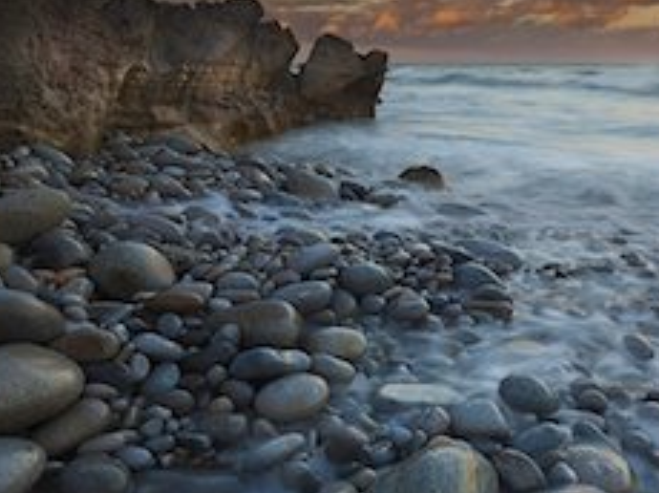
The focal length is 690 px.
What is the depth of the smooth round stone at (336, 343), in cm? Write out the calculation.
Edge pixels: (308, 334), (367, 348)
Physical size ~ 22.3 cm
Size in the image = sqrt((367 - 308)**2 + (348 - 334)**2) = 61 px
Distance from the camera = focal length * physical size / size in the image = 690 * 22.3 / 61 = 252.2 cm
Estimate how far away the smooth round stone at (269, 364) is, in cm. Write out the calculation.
Edge pixels: (228, 365), (311, 364)
Physical size ~ 27.2 cm
Size in the image = sqrt((311 - 228)**2 + (365 - 364)**2) = 83 px
Distance from the camera = focal length * physical size / size in the image = 690 * 27.2 / 83 = 226.1 cm
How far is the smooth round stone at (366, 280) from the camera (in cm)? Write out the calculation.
Edge pixels: (339, 278), (392, 278)
Physical size ~ 23.9 cm
Size in the image = 392 - 339 = 53 px
Distance from the camera = focal length * physical size / size in the image = 690 * 23.9 / 53 = 311.2 cm
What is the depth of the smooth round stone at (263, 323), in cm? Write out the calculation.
Edge pixels: (214, 321), (303, 325)
Physical size ~ 32.5 cm
Size in the image = sqrt((303 - 214)**2 + (325 - 321)**2) = 89 px
Distance from the camera = focal length * physical size / size in the image = 690 * 32.5 / 89 = 252.0 cm
